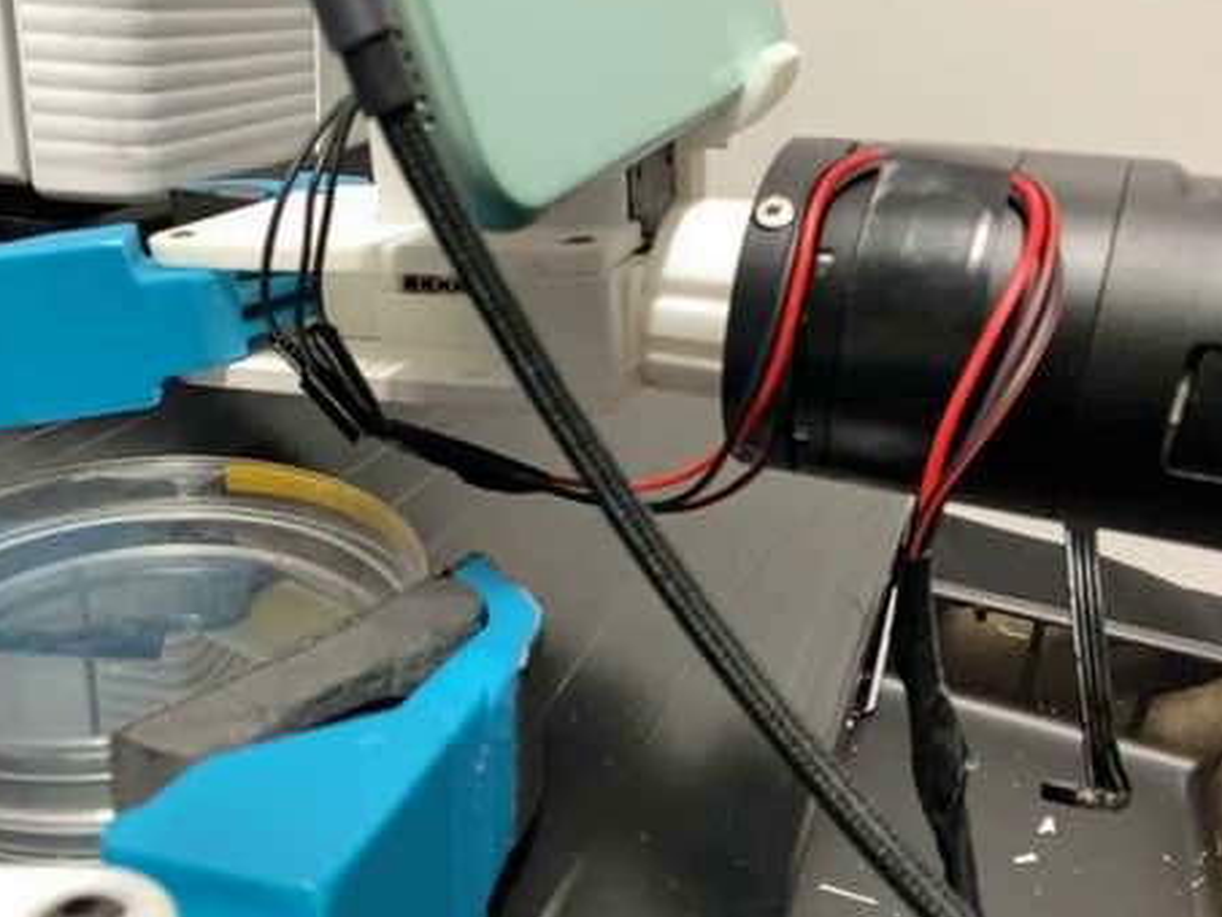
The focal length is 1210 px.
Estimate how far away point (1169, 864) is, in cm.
38.4
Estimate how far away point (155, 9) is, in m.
0.340
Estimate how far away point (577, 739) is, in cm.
18.5
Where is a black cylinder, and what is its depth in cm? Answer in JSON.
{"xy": [1196, 282], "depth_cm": 15.0}
